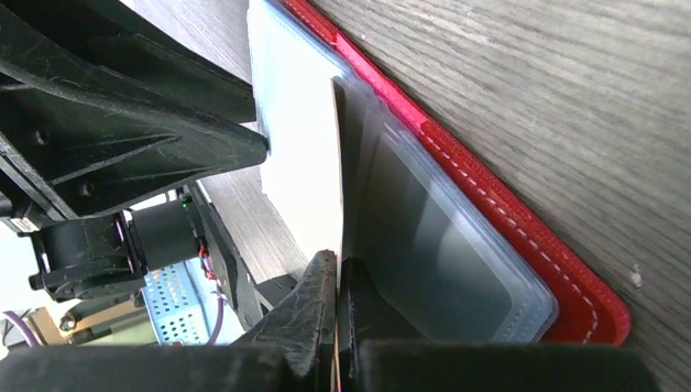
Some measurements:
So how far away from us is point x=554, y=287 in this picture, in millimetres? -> 87 millimetres
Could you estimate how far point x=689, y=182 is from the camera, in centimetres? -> 6.4 centimetres
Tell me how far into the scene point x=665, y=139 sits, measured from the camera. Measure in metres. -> 0.066 metres
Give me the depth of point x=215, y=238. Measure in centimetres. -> 41.7 centimetres
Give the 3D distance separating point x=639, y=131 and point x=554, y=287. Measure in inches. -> 1.3 inches
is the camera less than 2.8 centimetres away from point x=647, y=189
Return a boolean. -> False
